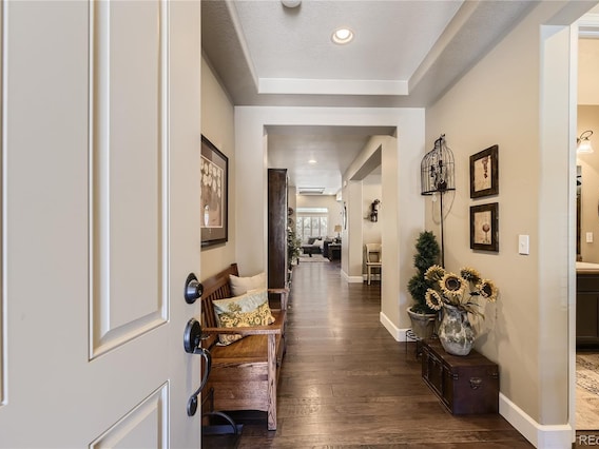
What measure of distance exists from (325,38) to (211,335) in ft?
7.64

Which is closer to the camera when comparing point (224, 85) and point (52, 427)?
point (52, 427)

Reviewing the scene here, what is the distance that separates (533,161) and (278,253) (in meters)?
3.18

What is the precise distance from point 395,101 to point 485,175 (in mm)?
1353

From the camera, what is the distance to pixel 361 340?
131 inches

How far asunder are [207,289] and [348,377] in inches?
55.8

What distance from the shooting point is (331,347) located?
316 cm

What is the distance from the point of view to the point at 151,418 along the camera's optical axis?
0.68 metres

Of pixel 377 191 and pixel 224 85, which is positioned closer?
pixel 224 85

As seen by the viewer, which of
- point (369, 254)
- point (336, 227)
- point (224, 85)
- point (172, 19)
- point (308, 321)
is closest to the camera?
point (172, 19)

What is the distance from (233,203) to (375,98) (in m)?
1.83

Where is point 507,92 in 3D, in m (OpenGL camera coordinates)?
(1.39, 0.88, -1.91)

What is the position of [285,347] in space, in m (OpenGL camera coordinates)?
(-0.14, -1.29, -3.12)

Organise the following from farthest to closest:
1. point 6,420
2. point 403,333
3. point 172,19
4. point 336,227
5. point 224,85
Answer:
1. point 336,227
2. point 403,333
3. point 224,85
4. point 172,19
5. point 6,420

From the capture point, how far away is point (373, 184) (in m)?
7.32

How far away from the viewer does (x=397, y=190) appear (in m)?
3.28

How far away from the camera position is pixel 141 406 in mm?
654

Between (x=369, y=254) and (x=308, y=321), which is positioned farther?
(x=369, y=254)

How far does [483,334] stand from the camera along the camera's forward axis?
2164 millimetres

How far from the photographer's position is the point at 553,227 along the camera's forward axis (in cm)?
165

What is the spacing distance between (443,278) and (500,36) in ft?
5.64

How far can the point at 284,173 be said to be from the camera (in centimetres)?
445

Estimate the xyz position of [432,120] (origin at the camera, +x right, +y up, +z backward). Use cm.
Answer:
(140, 108, -303)
